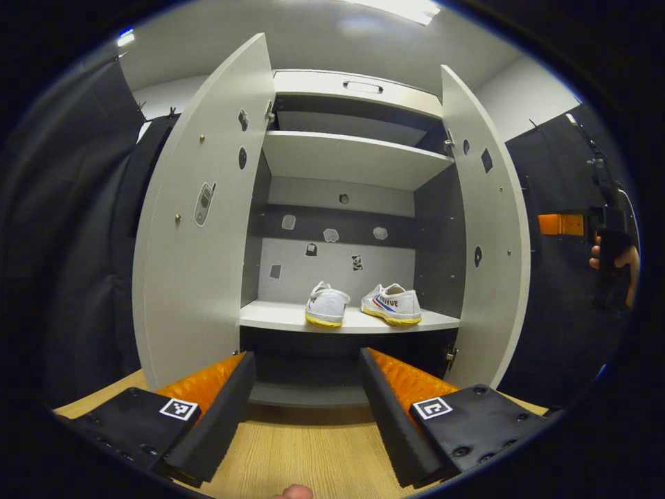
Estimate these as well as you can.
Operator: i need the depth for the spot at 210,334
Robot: 22.2 centimeters
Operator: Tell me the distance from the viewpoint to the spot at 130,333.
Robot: 59.0 centimeters
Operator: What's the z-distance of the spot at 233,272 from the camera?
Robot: 31.4 centimeters
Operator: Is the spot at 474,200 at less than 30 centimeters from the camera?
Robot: nope
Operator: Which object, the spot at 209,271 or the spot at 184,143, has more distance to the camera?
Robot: the spot at 209,271
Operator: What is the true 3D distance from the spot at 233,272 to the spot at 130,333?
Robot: 84.6 centimeters
